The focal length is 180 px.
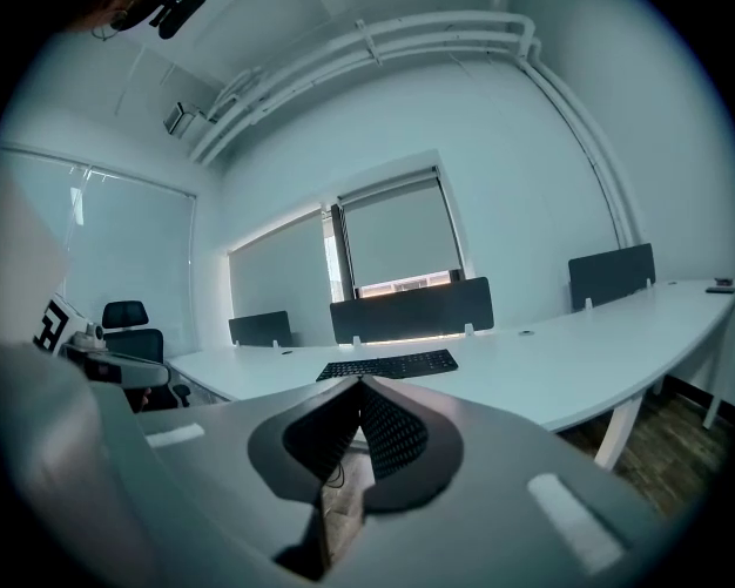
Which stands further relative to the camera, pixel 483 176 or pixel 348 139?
pixel 348 139

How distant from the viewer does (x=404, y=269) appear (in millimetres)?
1083

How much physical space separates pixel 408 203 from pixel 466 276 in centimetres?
59.0

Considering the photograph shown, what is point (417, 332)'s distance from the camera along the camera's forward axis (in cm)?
80.8

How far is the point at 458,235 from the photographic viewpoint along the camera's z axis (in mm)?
957

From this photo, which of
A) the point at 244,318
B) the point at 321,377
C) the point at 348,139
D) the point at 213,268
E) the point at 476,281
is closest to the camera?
the point at 321,377

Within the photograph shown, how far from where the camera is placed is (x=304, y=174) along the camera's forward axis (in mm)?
1109

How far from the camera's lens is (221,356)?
1.002 m

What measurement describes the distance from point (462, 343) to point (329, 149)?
1.448 meters

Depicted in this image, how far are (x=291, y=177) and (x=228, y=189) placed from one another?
104.2cm

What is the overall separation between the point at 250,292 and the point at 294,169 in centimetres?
113.2

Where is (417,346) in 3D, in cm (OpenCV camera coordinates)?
(21.8, 23.2, 74.4)

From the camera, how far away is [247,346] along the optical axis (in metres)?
1.270

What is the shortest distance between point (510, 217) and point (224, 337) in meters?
2.434

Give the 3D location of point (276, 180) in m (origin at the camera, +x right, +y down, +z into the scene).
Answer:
(-0.747, -0.930, 1.210)

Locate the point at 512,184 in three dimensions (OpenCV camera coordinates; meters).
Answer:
(0.770, -0.578, 0.692)

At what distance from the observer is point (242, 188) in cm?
138.3

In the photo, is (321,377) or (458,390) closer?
(458,390)

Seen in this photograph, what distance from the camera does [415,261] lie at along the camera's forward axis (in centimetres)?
106.2

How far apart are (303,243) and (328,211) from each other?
31.5 centimetres

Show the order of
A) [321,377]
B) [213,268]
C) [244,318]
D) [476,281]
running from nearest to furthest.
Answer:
1. [321,377]
2. [476,281]
3. [244,318]
4. [213,268]

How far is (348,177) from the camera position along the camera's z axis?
0.998 meters
